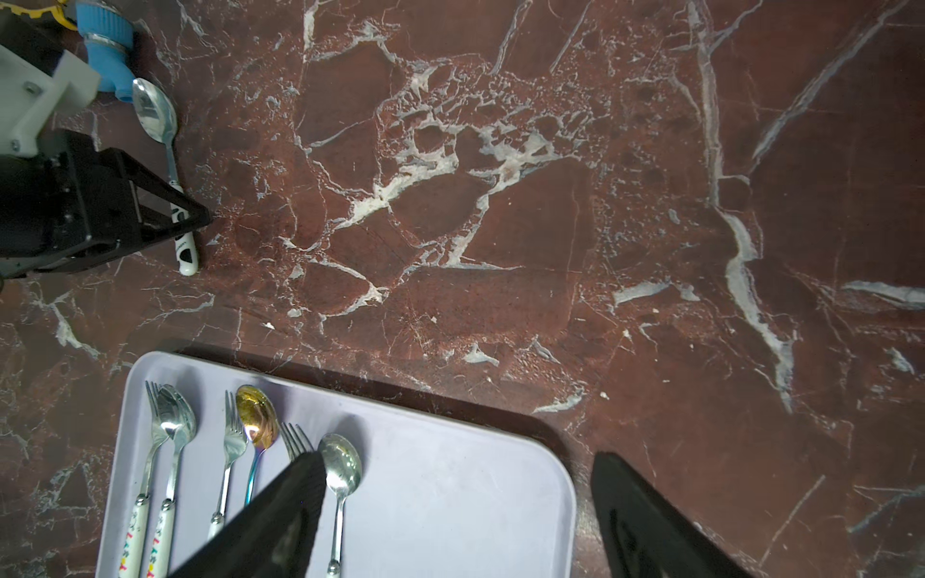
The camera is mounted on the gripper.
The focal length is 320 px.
Distance the end effector must still advance to come level with the tray at (449,526)?
=> approx. 2.7 inches
how much do we shift the wrist sideways to center the fingers on the tray at (449,526)
=> 0.2 inches to the left
In the wrist cam view, is the tray at (449,526) up or down from where the gripper points, and by how much?
=> 6.1 inches down
